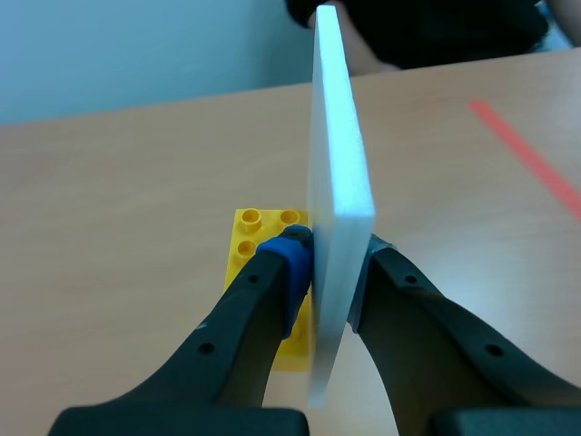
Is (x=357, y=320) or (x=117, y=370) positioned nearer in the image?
(x=357, y=320)

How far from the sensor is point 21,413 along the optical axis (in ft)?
0.677

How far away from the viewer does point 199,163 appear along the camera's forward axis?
348 mm

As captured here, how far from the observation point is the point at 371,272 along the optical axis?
102 mm

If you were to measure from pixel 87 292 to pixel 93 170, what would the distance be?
151 mm

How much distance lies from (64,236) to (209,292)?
0.147 meters

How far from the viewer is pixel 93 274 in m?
0.268

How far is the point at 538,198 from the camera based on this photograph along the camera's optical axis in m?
0.281

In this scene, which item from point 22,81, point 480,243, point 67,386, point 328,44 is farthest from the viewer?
point 22,81

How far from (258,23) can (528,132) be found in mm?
598

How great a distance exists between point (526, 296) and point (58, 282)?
1.078 ft

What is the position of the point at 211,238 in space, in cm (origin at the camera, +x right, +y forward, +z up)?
(-6.4, 28.2, -1.1)

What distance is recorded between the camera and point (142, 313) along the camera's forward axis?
243mm

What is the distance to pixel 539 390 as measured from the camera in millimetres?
56

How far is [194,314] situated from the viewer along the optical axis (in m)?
0.239

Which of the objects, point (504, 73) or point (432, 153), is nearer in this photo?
point (432, 153)

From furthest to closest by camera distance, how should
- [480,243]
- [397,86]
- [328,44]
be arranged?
[397,86] > [480,243] > [328,44]

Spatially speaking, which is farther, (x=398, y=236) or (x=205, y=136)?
(x=205, y=136)

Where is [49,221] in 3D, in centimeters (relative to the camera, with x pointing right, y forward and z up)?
(-21.5, 31.2, 0.3)

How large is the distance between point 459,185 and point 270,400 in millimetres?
224

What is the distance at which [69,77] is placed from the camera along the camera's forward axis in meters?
0.683

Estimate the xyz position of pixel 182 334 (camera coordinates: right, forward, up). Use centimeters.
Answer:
(-7.1, 23.0, -7.1)

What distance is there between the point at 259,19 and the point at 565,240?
70.1cm
